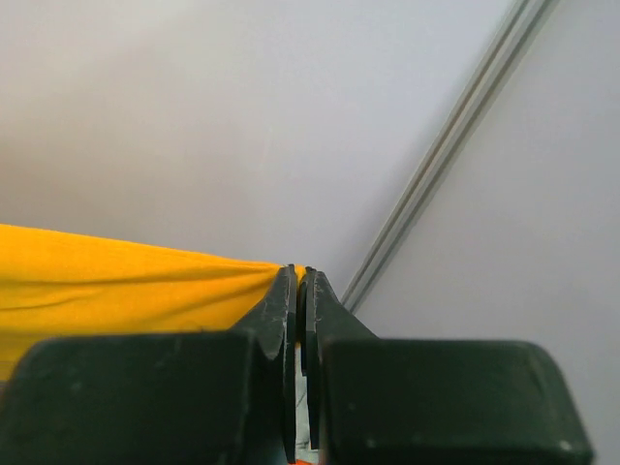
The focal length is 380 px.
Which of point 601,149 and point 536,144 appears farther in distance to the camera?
point 536,144

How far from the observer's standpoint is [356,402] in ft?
0.101

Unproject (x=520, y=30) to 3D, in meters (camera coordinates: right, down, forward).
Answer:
(0.239, -0.231, 0.429)

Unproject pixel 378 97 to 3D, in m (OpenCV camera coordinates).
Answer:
(0.087, -0.175, 0.492)

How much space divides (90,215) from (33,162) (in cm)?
9.7

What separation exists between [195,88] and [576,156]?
420 millimetres

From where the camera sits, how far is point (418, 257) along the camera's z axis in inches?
23.70

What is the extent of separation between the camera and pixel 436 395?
31mm

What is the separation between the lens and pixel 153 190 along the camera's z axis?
0.518 m

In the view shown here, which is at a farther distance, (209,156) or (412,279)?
(412,279)

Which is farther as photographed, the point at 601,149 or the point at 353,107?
the point at 353,107

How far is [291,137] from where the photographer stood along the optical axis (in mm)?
507

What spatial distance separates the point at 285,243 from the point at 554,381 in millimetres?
613

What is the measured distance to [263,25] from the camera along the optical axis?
1.342 ft

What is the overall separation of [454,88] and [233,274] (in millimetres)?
458

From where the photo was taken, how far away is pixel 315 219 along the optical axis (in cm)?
61.7

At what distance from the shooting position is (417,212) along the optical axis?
60.6 cm
